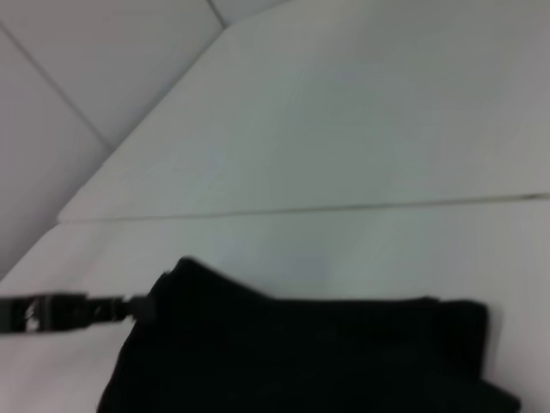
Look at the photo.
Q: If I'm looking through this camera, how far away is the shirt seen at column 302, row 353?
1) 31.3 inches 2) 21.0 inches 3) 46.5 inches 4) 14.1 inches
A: 4) 14.1 inches
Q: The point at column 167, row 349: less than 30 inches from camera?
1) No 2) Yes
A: 2) Yes
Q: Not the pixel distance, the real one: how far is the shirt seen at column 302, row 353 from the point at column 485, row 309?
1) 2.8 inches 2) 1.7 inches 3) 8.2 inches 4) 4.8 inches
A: 4) 4.8 inches
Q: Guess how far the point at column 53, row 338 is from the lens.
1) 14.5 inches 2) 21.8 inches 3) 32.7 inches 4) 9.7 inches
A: 2) 21.8 inches
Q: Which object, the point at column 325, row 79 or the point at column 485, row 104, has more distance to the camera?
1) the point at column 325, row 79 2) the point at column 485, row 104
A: 1) the point at column 325, row 79
